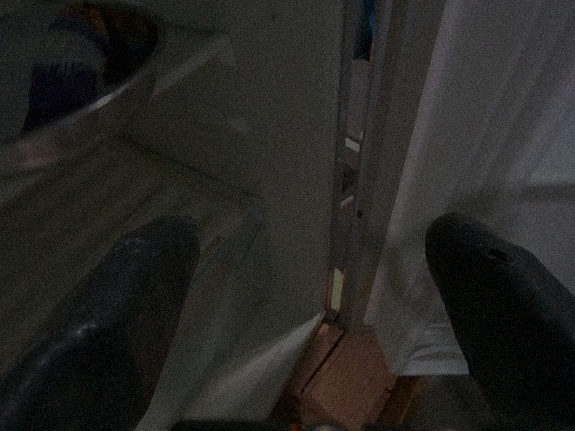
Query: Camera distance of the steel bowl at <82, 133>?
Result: 17 centimeters
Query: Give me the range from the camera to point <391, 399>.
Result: 63 centimeters
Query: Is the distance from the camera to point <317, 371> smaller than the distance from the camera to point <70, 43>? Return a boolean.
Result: false
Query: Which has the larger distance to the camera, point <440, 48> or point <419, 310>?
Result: point <419, 310>
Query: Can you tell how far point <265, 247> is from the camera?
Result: 48 centimeters
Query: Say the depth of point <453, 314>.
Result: 9 centimeters
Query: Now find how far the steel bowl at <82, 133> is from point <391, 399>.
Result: 64 centimeters
